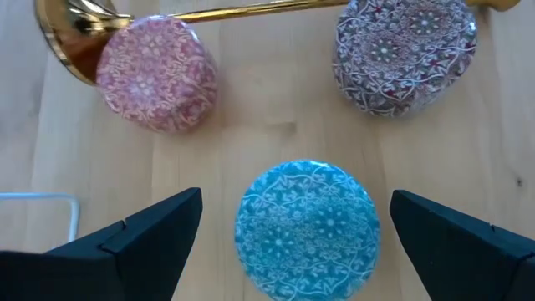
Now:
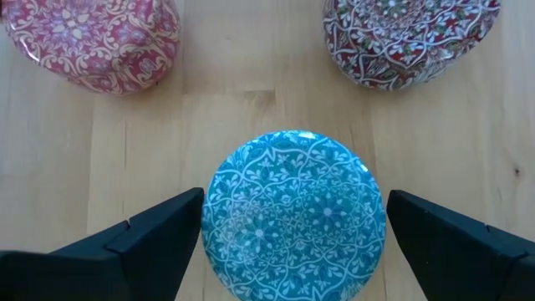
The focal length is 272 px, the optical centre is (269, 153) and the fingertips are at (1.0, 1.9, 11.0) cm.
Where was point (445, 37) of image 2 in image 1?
[430, 75]
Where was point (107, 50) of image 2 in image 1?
[167, 103]
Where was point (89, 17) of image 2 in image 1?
[155, 79]
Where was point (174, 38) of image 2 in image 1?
[214, 87]
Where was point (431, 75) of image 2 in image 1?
[425, 103]
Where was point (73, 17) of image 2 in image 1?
[144, 81]
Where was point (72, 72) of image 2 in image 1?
[144, 120]
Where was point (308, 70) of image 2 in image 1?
[324, 103]
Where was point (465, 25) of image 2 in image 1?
[445, 64]
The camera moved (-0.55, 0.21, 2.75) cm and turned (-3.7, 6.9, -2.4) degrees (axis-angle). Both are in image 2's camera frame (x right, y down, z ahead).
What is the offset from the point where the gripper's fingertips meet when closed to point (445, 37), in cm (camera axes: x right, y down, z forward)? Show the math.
Match in image 1: (430, 75)
Lens distortion: small
Without the rotation = (430, 75) rotated by (3.7, -6.9, 2.4) degrees = (394, 67)
Parallax in x = 394 - 445 = -51 px
Pixels from centre = 394 - 269 = 125 px
Depth = (focal length × move right - pixels from centre × move ahead) / parallax = (272 × (-0.55) - 125 × 2.75) / (-51) = (-149.6 - 343.75) / (-51) = -493.35 / (-51) = 9.7 cm
Right of the camera = (x - centre x) × depth / focal length = (445 - 269) × 9.7 / 272 = 6.3 cm
Down from the camera = (y - centre y) × depth / focal length = (37 - 153) × 9.7 / 272 = -4.1 cm
From the fingertips = (right, down, depth) - fingertips = (6.3, -4.1, 9.7) - (1.0, 1.9, 11.0) = (5.3, -6.0, -1.3) cm
Between the fingers? no
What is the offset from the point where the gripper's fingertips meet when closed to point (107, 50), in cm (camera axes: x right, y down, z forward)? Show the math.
Match in image 1: (167, 103)
Lens distortion: small
Without the rotation = (167, 103) rotated by (3.7, -6.9, 2.4) degrees = (129, 76)
Parallax in y = 76 - 50 = 26 px
Pixels from centre = 76 - 153 = -77 px
Depth = (focal length × move down - pixels from centre × move ahead) / parallax = (272 × 0.21 - (-77) × 2.75) / 26 = (57.12 - (-211.75)) / 26 = 268.87 / 26 = 10.3 cm
Right of the camera = (x - centre x) × depth / focal length = (107 - 269) × 10.3 / 272 = -6.1 cm
Down from the camera = (y - centre y) × depth / focal length = (50 - 153) × 10.3 / 272 = -3.9 cm
From the fingertips = (right, down, depth) - fingertips = (-6.1, -3.9, 10.3) - (1.0, 1.9, 11.0) = (-7.1, -5.8, -0.7) cm
Between the fingers? no
